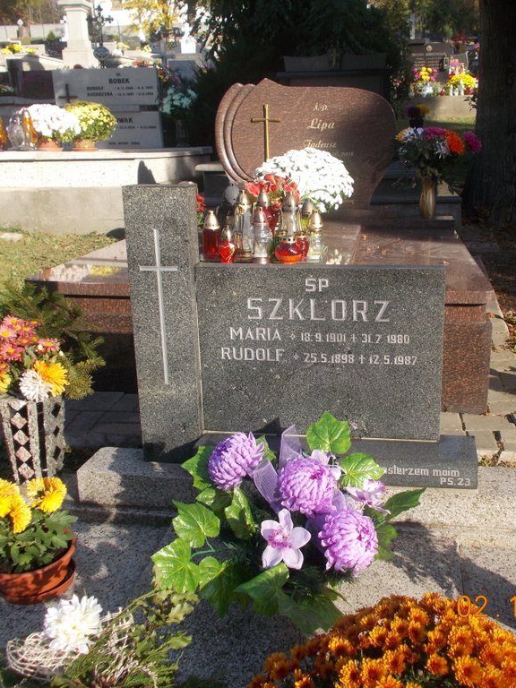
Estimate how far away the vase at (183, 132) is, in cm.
635.0
